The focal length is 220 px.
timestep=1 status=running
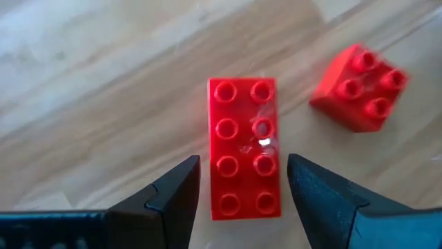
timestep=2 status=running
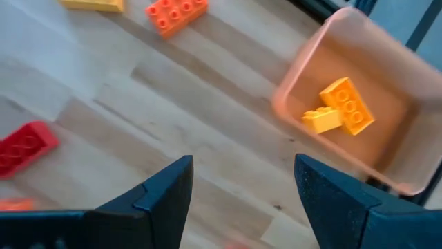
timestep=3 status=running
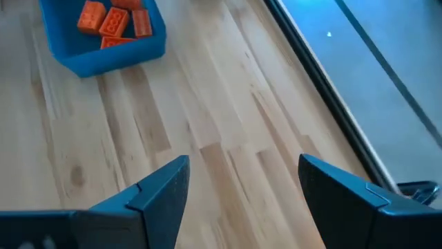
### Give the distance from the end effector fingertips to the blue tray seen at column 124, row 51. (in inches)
14.4 in

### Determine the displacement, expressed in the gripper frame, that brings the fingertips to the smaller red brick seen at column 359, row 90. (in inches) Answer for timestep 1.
Right: 2.1 in, up: 1.3 in and forward: 0.4 in

